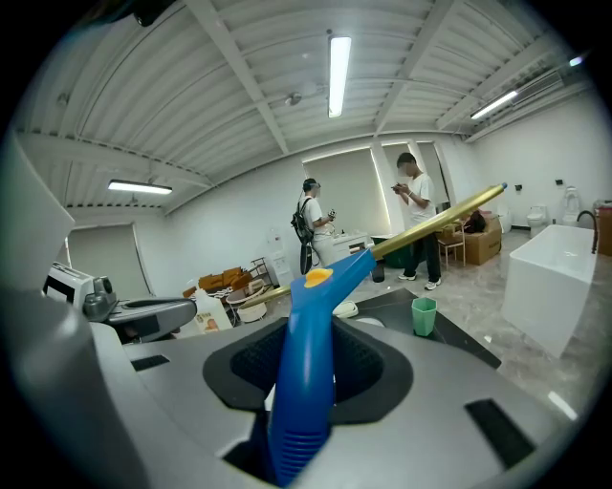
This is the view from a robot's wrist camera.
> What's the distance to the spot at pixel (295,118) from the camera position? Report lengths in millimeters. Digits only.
1955
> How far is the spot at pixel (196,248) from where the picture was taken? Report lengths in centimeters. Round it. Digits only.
332
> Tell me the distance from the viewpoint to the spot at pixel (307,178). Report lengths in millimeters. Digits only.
3048
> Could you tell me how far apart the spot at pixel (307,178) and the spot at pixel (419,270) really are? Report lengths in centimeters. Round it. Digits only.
293
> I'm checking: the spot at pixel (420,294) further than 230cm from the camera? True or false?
false
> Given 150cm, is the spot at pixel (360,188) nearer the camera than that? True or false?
false
